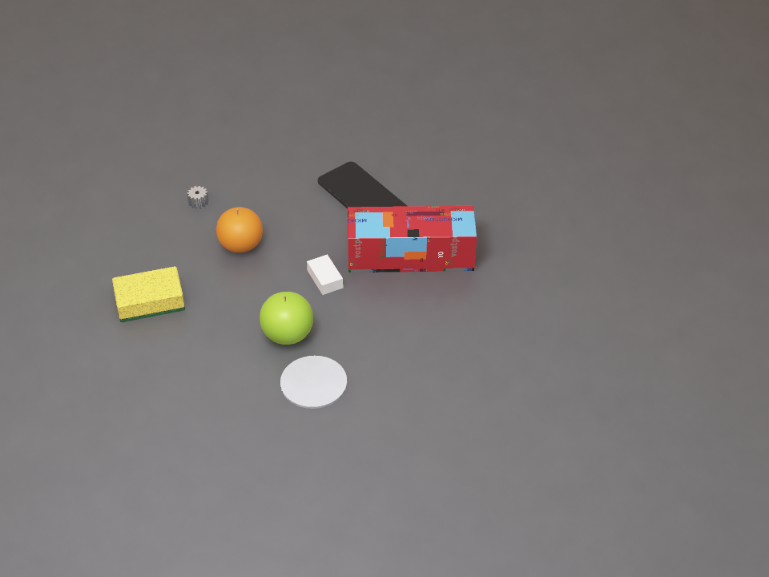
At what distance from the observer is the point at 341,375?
181.3 centimetres

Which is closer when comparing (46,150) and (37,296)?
(37,296)

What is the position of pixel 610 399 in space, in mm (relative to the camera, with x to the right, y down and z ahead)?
(320, 157, 1789)

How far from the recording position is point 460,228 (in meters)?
1.925

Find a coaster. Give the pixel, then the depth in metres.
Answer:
(313, 381), 1.805 metres

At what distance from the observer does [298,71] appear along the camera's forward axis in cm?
232.7

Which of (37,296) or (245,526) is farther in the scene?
(37,296)

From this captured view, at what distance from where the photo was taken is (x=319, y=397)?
1.784 metres

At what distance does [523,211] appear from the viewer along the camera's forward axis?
2064mm

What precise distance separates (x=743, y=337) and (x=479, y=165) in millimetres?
539

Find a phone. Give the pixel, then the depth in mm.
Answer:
(357,187), 2090 mm

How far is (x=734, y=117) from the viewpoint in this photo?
223.7 centimetres

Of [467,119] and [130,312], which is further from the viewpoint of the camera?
[467,119]

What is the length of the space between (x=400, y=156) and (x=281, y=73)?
320mm

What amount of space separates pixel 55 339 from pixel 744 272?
1055 mm

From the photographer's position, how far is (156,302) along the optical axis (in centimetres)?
187.8

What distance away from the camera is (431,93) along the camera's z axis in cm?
228.2

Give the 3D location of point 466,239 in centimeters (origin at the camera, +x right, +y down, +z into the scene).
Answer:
(12.5, -7.5, 191.7)

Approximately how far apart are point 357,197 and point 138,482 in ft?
2.068
